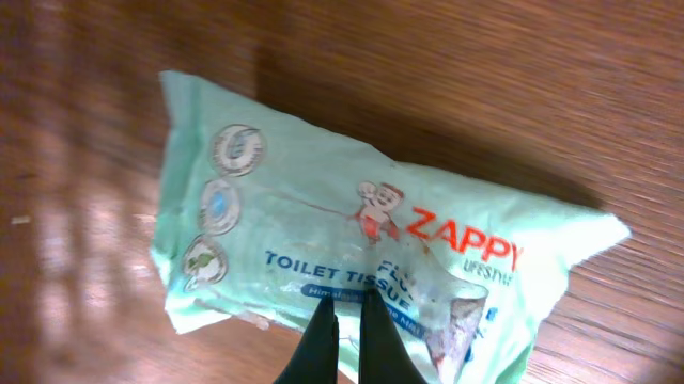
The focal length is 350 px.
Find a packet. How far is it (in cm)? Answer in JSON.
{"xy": [302, 220], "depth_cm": 9.9}
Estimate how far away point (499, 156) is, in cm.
10.5
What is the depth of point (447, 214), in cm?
9.4
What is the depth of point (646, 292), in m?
0.104
